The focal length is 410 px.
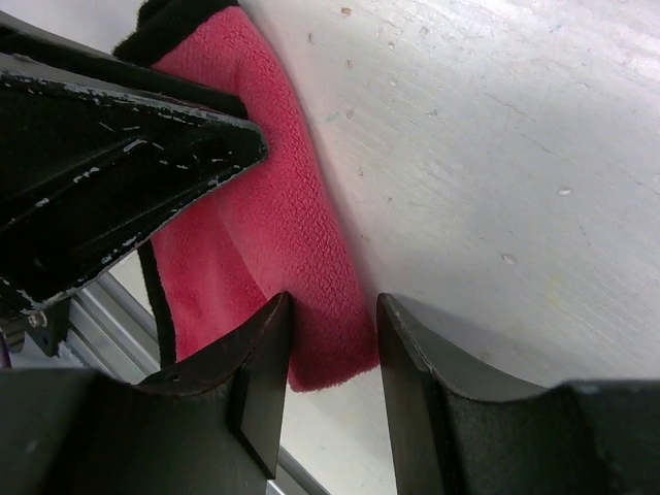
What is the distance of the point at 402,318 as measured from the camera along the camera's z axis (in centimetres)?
11.4

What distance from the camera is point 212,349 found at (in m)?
0.09

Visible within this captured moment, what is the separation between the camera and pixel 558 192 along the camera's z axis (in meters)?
0.11

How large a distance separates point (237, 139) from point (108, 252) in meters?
0.05

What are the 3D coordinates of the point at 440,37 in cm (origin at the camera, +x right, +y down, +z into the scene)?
(3.0, -6.3, 11.8)

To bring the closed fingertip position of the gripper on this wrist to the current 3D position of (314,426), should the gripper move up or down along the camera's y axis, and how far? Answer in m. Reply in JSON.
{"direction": "down", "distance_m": 0.062}

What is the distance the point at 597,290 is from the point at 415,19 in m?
0.10

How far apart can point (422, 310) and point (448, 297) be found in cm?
1.1

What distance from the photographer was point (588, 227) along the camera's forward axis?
111mm

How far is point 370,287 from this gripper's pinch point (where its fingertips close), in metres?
0.01

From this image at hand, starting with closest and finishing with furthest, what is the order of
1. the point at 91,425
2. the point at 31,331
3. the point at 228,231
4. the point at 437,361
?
the point at 91,425
the point at 437,361
the point at 228,231
the point at 31,331

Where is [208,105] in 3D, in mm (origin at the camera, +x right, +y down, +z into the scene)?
(-44, -51, 138)

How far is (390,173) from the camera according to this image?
0.14m

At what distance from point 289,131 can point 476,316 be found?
3.54 inches

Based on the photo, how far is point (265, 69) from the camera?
0.461 feet

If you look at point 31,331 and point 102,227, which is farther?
point 31,331

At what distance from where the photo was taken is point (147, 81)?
12.7 cm

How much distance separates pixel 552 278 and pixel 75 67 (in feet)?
0.50

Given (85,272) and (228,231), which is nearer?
(85,272)

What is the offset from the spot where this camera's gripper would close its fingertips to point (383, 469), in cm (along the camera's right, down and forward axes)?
(2.1, 7.5, 2.4)

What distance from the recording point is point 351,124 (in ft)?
0.46

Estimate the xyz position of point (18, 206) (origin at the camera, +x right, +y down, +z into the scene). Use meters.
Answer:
(-0.083, -0.012, 0.103)

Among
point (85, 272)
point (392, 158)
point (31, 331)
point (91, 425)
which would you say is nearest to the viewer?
point (91, 425)

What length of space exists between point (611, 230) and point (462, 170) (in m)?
0.04

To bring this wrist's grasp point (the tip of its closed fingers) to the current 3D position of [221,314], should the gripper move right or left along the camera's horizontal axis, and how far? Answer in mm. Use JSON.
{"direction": "left", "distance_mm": 48}

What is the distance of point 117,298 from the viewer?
0.25 meters

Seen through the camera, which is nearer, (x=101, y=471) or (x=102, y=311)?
(x=101, y=471)
